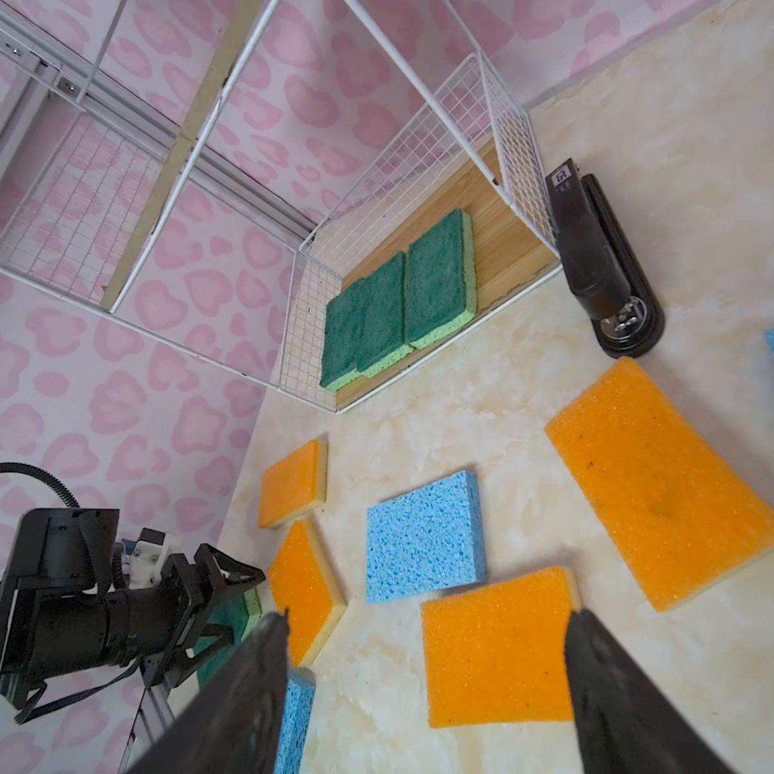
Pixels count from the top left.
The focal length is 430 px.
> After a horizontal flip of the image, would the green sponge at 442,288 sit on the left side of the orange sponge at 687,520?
No.
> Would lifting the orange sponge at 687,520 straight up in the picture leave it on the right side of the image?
Yes.
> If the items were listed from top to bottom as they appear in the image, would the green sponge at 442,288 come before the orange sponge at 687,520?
Yes.
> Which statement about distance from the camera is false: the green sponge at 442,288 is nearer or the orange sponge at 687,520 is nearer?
The green sponge is nearer.
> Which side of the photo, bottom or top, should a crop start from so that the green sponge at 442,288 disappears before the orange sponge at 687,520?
Top.
